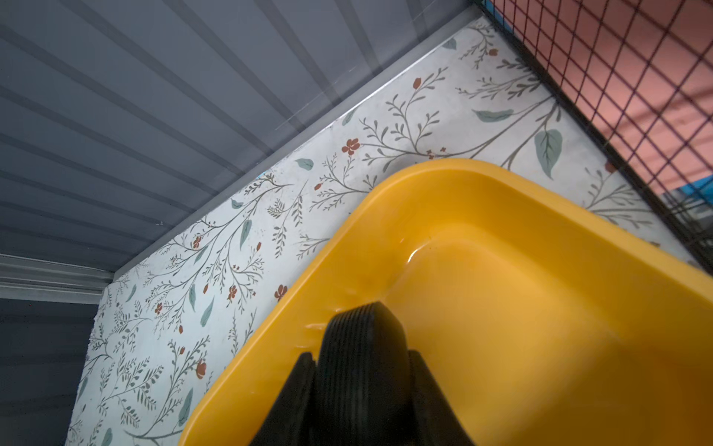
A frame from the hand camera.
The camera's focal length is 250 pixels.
For this photo, is the surface at (111,325) or the mustard-yellow storage box near (540,309) closer to the camera?
The mustard-yellow storage box near (540,309).

What is the depth value of the surface at (104,197) in inches?
13.2 in.

Which lies at the greater depth: the surface at (410,383) or the surface at (606,409)?
The surface at (606,409).

So how far away from us is the surface at (501,236) in this picture in inches?
5.5 in.

Which is the far one, the surface at (502,332) or the surface at (94,127)?
The surface at (94,127).

If you stretched a string from the mustard-yellow storage box near (540,309) straight to the surface at (606,409), how long would it be in inches?
1.7 in.

